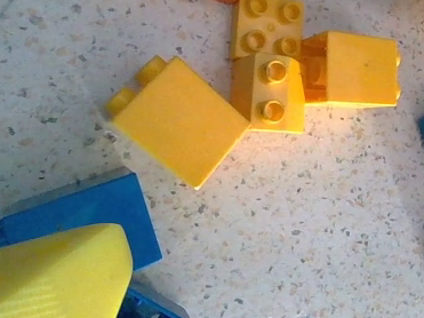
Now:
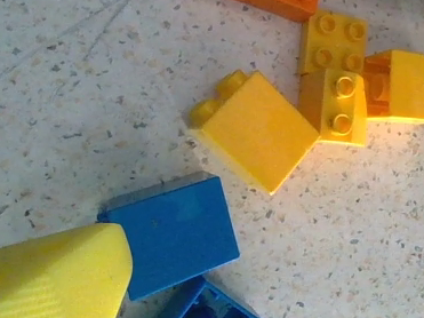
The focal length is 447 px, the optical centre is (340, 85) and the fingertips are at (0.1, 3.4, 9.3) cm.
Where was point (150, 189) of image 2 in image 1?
[62, 189]
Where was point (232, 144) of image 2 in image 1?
[151, 137]
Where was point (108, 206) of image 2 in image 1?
[11, 210]
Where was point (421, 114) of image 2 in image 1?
[360, 98]
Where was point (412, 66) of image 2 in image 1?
[349, 48]
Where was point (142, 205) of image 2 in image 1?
[47, 208]
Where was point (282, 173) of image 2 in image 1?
[210, 165]
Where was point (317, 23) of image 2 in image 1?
[247, 4]
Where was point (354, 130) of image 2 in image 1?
[288, 118]
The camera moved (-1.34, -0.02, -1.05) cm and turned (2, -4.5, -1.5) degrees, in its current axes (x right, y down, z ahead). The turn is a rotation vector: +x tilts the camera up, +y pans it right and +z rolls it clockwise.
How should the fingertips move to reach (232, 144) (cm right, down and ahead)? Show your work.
Same point in image 1: (151, 137)
Lens distortion: small
Without the rotation = (151, 137) rotated by (-2, 4.5, 1.5) degrees = (189, 147)
Parallax in x = 189 - 232 = -43 px
Pixels from centre = 189 - 340 = -151 px
Depth = (focal length × move right - pixels from centre × move ahead) / parallax = (447 × (-1.34) - (-151) × (-1.05)) / (-43) = (-598.98 - 158.55) / (-43) = -757.53 / (-43) = 17.6 cm
Right of the camera = (x - centre x) × depth / focal length = (232 - 340) × 17.6 / 447 = -4.3 cm
Down from the camera = (y - centre y) × depth / focal length = (144 - 85) × 17.6 / 447 = 2.3 cm
From the fingertips = (right, down, depth) - fingertips = (-4.3, 2.3, 17.6) - (0.1, 3.4, 9.3) = (-4.4, -1.1, 8.3) cm
Between the fingers? no
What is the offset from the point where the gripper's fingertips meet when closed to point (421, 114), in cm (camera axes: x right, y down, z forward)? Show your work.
Same point in image 1: (360, 98)
Lens distortion: small
Without the rotation = (360, 98) rotated by (-2, 4.5, 1.5) degrees = (395, 115)
Parallax in x = 395 - 421 = -26 px
Pixels from centre = 395 - 340 = 55 px
Depth = (focal length × move right - pixels from centre × move ahead) / parallax = (447 × (-1.34) - 55 × (-1.05)) / (-26) = (-598.98 - (-57.75)) / (-26) = -541.23 / (-26) = 20.8 cm
Right of the camera = (x - centre x) × depth / focal length = (421 - 340) × 20.8 / 447 = 3.8 cm
Down from the camera = (y - centre y) × depth / focal length = (114 - 85) × 20.8 / 447 = 1.3 cm
From the fingertips = (right, down, depth) - fingertips = (3.8, 1.3, 20.8) - (0.1, 3.4, 9.3) = (3.7, -2.1, 11.5) cm
Between the fingers? no
